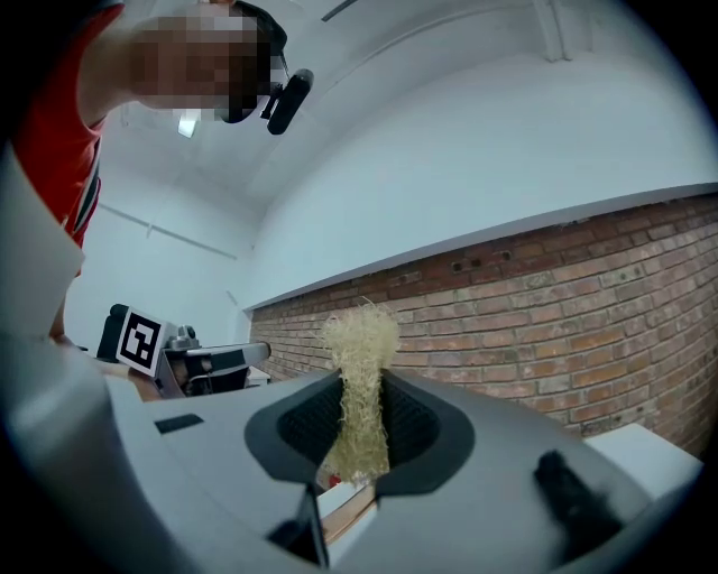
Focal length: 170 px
nearest to cam (the scrubber|the spot at 509,371):
The scrubber
